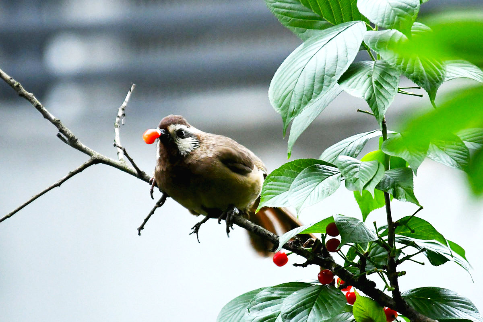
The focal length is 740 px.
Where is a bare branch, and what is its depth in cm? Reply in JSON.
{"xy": [121, 122], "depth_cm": 71.3}
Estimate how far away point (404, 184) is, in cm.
51.7
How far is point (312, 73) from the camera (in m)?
0.513
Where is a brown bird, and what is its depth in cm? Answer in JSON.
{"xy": [215, 178], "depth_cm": 75.4}
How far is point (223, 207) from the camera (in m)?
0.769
